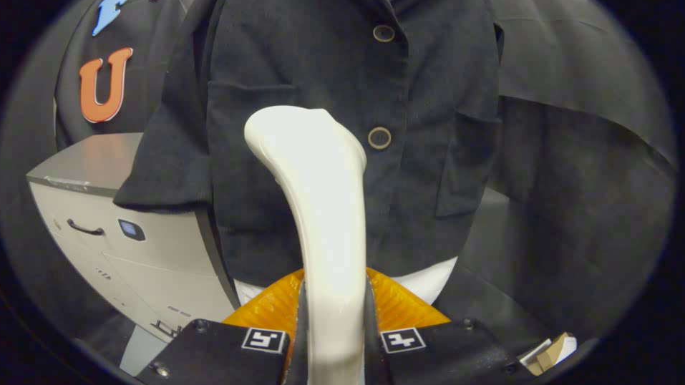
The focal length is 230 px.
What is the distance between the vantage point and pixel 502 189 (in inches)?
25.31

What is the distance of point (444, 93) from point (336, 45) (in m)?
0.125

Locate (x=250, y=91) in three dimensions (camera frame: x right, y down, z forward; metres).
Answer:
(-0.077, -0.096, 0.164)

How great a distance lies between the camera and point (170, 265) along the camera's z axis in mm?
260

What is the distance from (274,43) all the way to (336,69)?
6.4 centimetres

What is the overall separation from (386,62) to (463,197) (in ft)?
0.651

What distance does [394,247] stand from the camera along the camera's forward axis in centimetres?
25.3

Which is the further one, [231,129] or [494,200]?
[494,200]

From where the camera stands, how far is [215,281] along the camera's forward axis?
11.47 inches

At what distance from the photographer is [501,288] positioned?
1.947ft

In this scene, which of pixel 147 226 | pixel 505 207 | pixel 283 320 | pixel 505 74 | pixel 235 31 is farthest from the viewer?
pixel 505 207

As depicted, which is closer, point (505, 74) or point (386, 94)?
point (386, 94)

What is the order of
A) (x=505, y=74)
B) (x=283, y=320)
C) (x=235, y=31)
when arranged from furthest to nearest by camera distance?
(x=505, y=74) > (x=235, y=31) > (x=283, y=320)

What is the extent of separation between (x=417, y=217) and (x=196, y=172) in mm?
251

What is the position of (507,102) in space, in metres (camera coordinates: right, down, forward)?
(0.554, -0.328, 0.558)

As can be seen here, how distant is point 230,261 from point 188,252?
0.102 meters

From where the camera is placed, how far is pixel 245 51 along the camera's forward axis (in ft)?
0.498

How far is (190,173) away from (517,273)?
87.9 cm

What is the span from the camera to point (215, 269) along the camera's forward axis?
278mm

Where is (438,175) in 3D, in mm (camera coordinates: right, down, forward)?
(108, -20, 244)

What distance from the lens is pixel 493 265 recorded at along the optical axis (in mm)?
650

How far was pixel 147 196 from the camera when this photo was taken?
183mm

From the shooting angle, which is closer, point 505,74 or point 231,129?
point 231,129
